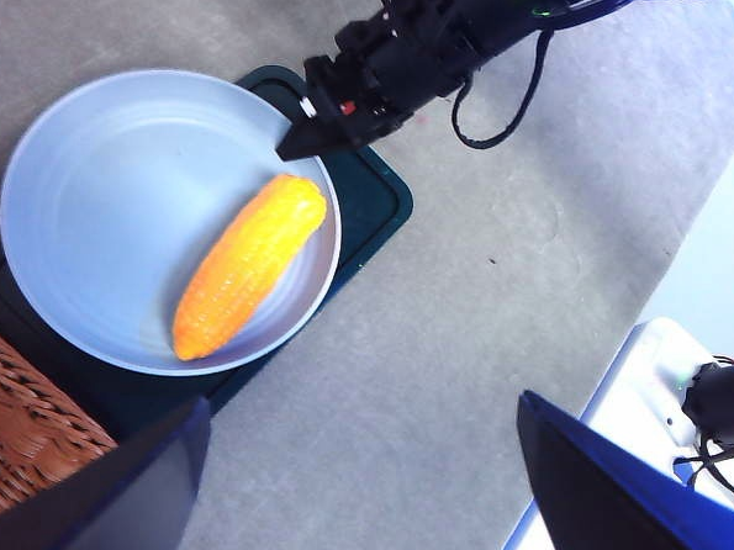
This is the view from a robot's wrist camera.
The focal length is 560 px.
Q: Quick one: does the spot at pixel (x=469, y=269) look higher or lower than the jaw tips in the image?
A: higher
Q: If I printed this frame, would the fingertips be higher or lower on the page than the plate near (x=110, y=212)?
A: lower
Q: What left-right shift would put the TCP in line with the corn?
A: left: 2.8 inches
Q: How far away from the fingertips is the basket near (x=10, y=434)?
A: 10.0 inches
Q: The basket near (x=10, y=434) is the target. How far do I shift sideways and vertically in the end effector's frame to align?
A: left: 7.2 inches, down: 4.2 inches
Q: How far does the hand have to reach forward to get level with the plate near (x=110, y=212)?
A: 9.9 inches
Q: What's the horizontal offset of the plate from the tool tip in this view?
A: left: 6.6 inches
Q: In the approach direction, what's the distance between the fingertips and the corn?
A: 8.5 inches
